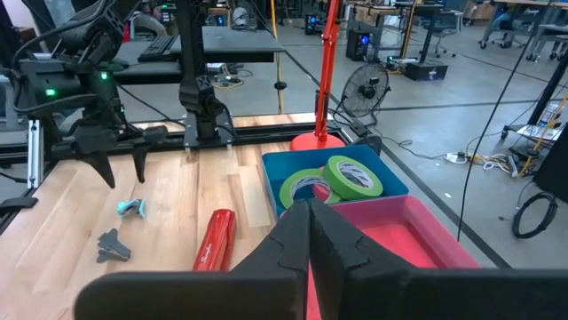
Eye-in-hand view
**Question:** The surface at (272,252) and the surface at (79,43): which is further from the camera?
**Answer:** surface at (79,43)

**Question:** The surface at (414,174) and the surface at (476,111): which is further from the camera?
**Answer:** surface at (476,111)

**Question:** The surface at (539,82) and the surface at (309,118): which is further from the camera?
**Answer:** surface at (539,82)

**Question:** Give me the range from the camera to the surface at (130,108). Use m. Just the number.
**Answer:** 2.71

